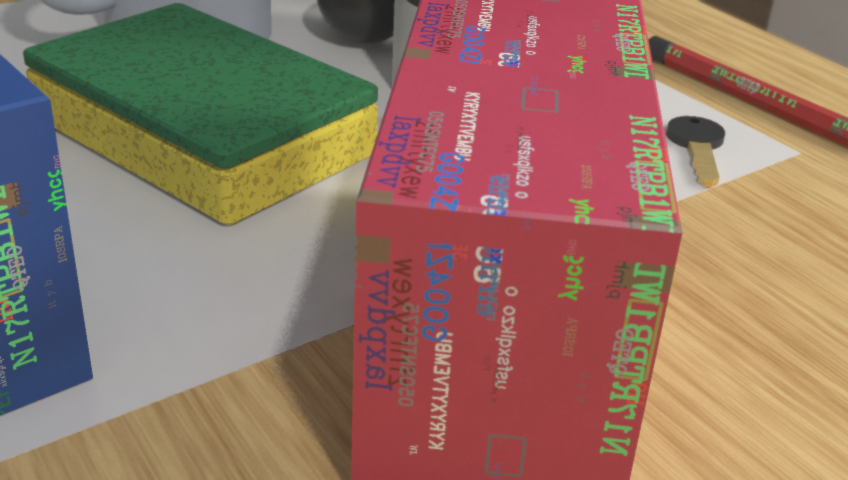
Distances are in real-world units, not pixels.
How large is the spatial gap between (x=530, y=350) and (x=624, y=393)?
2.1 cm

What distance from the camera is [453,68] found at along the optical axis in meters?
0.24

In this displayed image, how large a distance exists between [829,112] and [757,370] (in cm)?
15.3

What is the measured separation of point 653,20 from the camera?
487mm

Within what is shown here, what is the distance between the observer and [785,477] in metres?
0.25

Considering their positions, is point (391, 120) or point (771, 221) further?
point (771, 221)

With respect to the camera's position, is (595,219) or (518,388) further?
(518,388)

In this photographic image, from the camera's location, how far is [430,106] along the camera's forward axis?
0.23 m

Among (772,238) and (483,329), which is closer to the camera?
(483,329)

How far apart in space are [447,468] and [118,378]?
8.9 centimetres

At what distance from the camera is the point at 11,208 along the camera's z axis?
0.744 ft

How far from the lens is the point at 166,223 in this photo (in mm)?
323

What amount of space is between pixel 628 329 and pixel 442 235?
0.131 ft

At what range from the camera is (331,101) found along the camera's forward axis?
0.34 meters

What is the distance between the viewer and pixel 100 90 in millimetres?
339

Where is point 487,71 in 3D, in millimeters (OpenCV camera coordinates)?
(14, -38, 243)

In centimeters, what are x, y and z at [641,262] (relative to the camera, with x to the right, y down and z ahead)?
(3.9, 0.4, 19.4)

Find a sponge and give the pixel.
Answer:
(206, 108)
